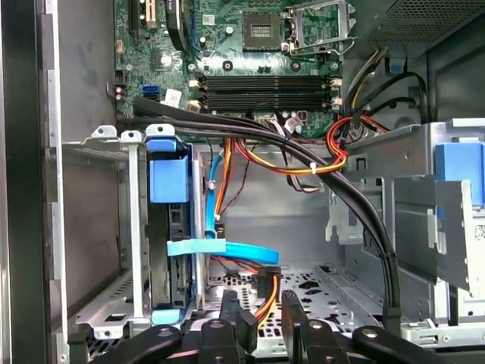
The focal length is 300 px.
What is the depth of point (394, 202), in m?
0.232
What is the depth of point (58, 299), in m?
0.172
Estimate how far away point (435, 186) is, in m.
0.181
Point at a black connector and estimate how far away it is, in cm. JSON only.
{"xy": [267, 273], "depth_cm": 19.8}
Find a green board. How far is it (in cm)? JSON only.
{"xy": [148, 62], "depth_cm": 32.0}
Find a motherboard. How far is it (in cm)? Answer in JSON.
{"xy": [250, 58], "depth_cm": 32.6}
